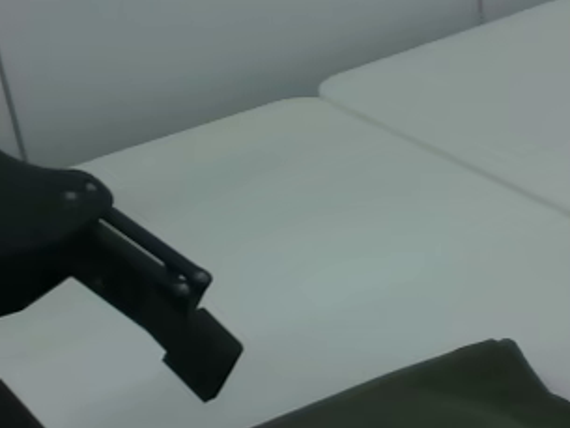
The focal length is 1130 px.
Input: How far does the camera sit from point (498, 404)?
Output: Depth: 18.1 inches.
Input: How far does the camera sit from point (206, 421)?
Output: Depth: 18.9 inches.
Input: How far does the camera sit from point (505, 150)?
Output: Depth: 27.2 inches.
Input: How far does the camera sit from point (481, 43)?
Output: Depth: 34.7 inches.
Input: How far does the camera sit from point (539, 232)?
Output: Depth: 23.2 inches.
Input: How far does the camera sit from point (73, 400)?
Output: Depth: 20.0 inches.
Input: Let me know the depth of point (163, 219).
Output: I'd say 26.7 inches.
